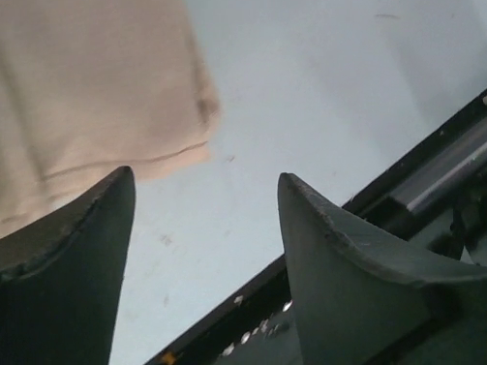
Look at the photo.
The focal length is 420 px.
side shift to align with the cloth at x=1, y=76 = 97 mm left
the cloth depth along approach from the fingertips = 66 mm
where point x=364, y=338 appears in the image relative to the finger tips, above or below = below
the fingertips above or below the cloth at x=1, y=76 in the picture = below
